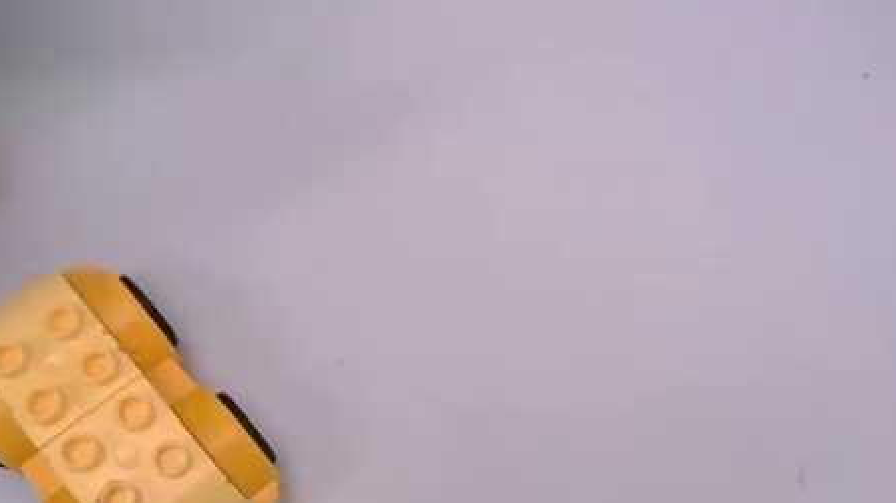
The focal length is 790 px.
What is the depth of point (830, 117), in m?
0.32
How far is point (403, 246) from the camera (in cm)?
27.4
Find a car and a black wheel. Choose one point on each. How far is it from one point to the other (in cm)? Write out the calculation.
Car: at (71, 389), depth: about 20.4 cm
Black wheel: at (147, 306), depth: about 23.9 cm
Difference in the image plane: about 2.4 cm
Depth difference = 23.9 - 20.4 = 3.5 cm
Total distance = sqrt(difference in the image plane^2 + depth difference^2) = sqrt(2.4^2 + 3.5^2) = 4.2 cm
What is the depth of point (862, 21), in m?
0.34
